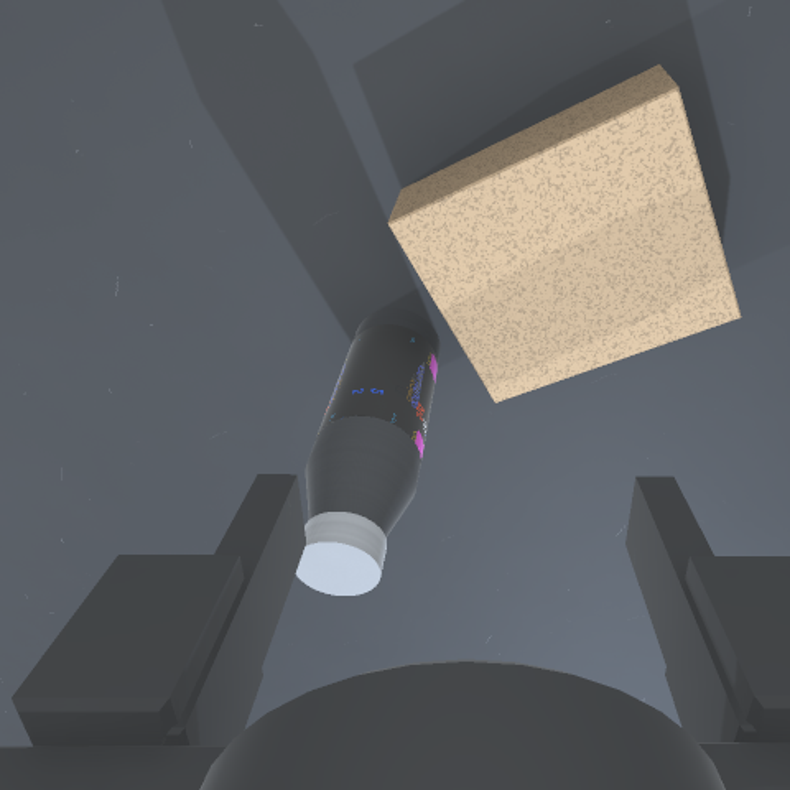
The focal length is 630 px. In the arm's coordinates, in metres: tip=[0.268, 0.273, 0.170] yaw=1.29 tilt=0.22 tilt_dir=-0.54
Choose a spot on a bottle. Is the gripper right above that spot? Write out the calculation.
Bottle: pixel (369, 451)
Spot straight below the gripper: (492, 215)
Offset right in the picture ≈ -0.041 m
Offset up in the picture ≈ -0.067 m
Picture right, in the arm's axes = (cos(yaw), sin(yaw)) = (cos(1.29), sin(1.29)) = (0.277, 0.961)
Picture up, in the arm's axes = (-sin(yaw), cos(yaw)) = (-0.961, 0.277)
Move = offset right × picture right + offset up × picture up = -0.041 × (0.277, 0.961) + (-0.067) × (-0.961, 0.277) = (0.053, -0.058) m
New position = tip + move = (0.268, 0.273) + (0.053, -0.058) = (0.321, 0.215) m
Length of the move = √(0.053² + (-0.058)²) = 0.079 m
Lined up (within 0.02 m)? 0.079 ≥ 0.02, so no
